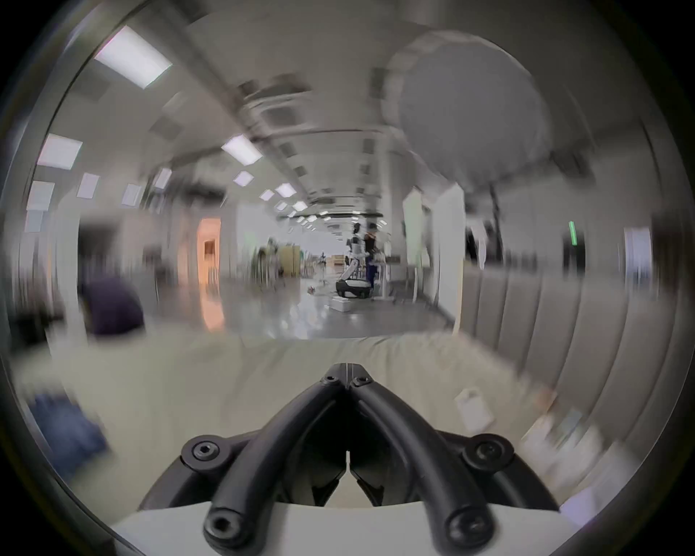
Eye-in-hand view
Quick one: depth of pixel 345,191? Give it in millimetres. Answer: approximately 6302 mm
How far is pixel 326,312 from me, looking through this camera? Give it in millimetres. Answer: approximately 3101 mm
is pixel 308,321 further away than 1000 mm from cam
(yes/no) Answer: yes
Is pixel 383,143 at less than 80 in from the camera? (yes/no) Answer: no
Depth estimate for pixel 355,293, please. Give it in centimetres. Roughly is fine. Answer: approximately 406 cm
